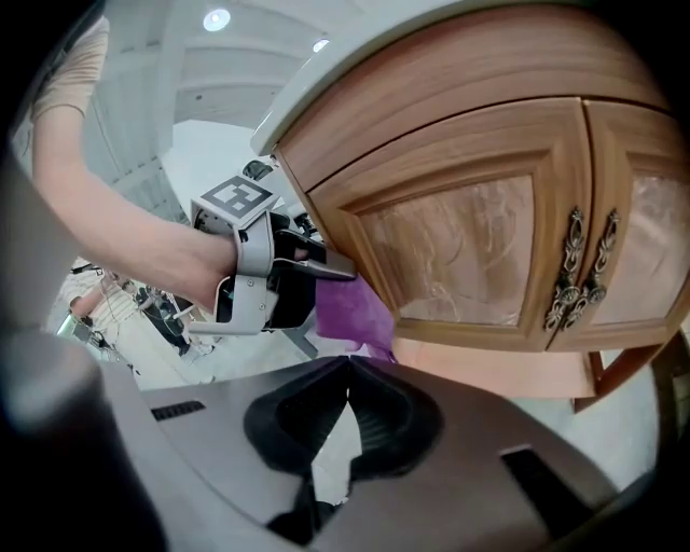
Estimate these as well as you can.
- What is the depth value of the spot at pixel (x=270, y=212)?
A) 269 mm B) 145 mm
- B) 145 mm
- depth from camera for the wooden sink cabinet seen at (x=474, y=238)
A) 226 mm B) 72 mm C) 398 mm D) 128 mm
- D) 128 mm
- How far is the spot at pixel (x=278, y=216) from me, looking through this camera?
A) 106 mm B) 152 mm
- B) 152 mm
